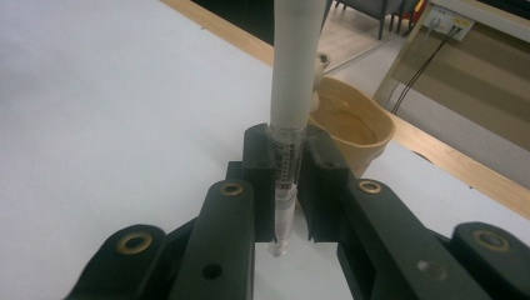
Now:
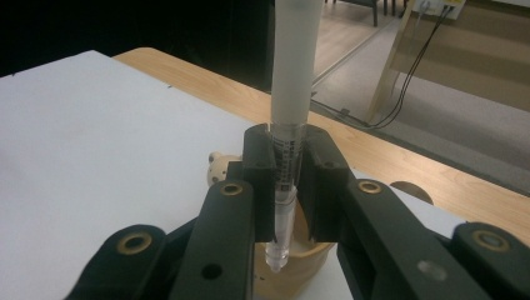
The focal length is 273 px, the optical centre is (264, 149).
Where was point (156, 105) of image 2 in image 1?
[190, 40]
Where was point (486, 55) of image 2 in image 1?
[481, 80]
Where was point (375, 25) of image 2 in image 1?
[379, 38]
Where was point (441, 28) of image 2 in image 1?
[446, 47]
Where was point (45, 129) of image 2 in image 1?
[79, 36]
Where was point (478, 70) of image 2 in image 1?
[470, 93]
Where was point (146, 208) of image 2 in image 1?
[183, 119]
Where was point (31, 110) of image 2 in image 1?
[64, 18]
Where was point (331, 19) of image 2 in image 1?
[339, 24]
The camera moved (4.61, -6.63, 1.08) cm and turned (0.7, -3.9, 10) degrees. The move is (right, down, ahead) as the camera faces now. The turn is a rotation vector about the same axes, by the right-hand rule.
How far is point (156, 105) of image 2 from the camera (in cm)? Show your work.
Same point in image 1: (190, 40)
Lens distortion: small
Without the rotation = (190, 40) rotated by (-0.7, 3.9, -10) degrees = (193, 58)
Parallax in y = 58 - 105 = -47 px
Pixels from centre = 58 - 149 = -91 px
Depth = (focal length * move down - pixels from centre * move ahead) / parallax = (273 * (-6.63) - (-91) * 1.08) / (-47) = (-1809.99 - (-98.28)) / (-47) = -1711.71 / (-47) = 36.4 cm
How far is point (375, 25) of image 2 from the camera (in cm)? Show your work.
Same point in image 1: (379, 38)
Lens distortion: small
Without the rotation = (379, 38) rotated by (-0.7, 3.9, -10) degrees = (379, 18)
Parallax in y = 18 - 25 = -7 px, too small to triangulate
Estimated depth ≈ 279.0 cm
